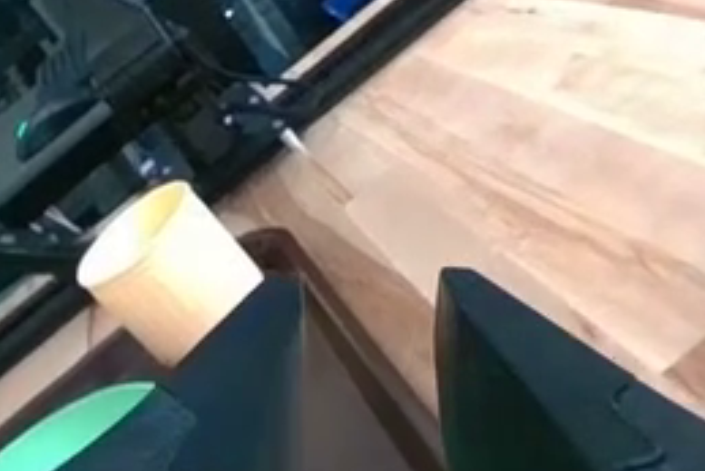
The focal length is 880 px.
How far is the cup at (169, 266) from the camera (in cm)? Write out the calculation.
Real span ≈ 8.3 cm
Opposite edges: (118, 318), (218, 218)
Span in pixels = √((218 - 118)² + (318 - 218)²) = 141 px
Depth = focal length · real span / span in pixels = 880 · 8.3 / 141 = 51.8 cm
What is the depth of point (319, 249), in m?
0.58
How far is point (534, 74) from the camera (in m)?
0.58
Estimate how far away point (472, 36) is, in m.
0.70
